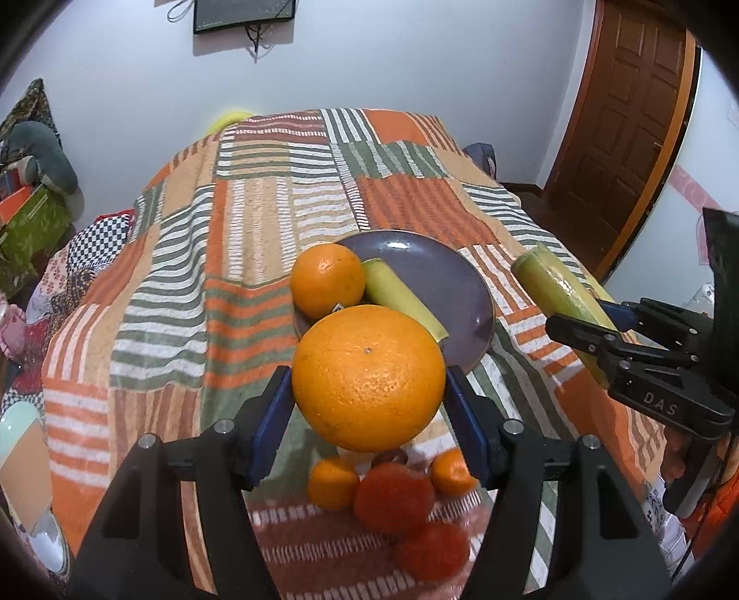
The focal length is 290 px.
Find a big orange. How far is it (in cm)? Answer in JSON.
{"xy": [368, 367], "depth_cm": 9.5}
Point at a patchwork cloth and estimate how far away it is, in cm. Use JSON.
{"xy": [183, 330], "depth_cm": 24.1}
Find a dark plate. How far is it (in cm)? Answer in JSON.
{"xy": [439, 276], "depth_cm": 30.0}
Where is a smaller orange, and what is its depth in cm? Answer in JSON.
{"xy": [450, 476], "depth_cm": 15.3}
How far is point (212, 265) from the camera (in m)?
0.266
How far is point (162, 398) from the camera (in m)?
0.179
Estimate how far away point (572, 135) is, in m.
1.415
